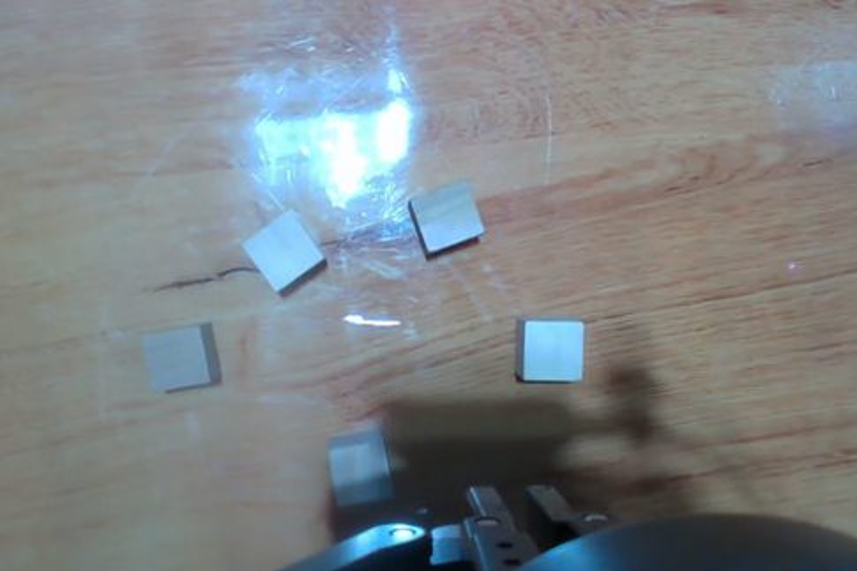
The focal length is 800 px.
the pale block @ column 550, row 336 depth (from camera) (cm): 40
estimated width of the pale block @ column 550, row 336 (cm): 3
